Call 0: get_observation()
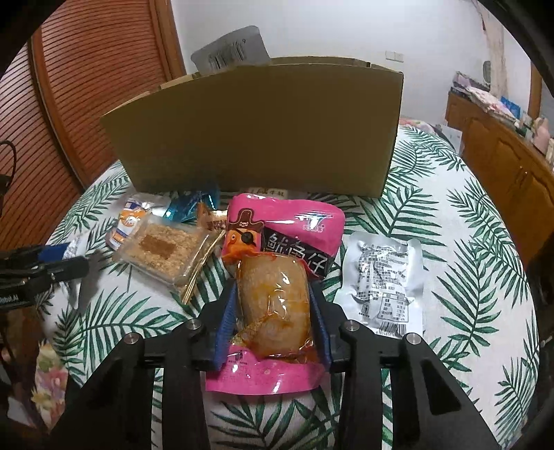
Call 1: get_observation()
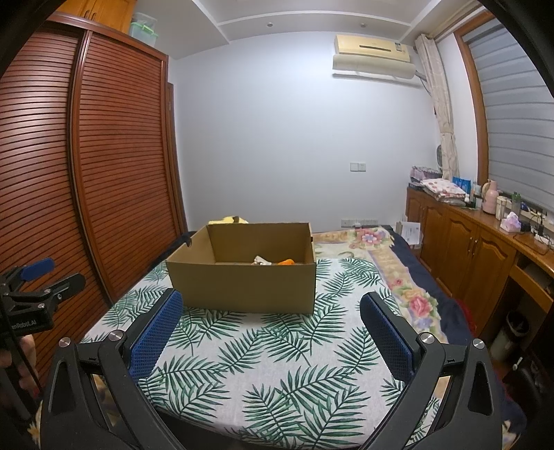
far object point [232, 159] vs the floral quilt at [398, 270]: point [232, 159]
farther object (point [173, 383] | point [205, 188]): point [205, 188]
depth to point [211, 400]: 23 centimetres
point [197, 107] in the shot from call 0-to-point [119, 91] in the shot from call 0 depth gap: 45 centimetres
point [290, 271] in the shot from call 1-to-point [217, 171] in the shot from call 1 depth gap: 188 centimetres
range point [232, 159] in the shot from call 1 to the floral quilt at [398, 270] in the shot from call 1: 191 centimetres
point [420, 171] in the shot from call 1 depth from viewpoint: 171 centimetres
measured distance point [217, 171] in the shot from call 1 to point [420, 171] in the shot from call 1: 217 centimetres
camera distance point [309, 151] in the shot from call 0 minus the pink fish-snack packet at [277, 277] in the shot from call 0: 7 centimetres
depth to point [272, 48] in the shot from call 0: 138 centimetres
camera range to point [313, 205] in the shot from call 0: 13 centimetres
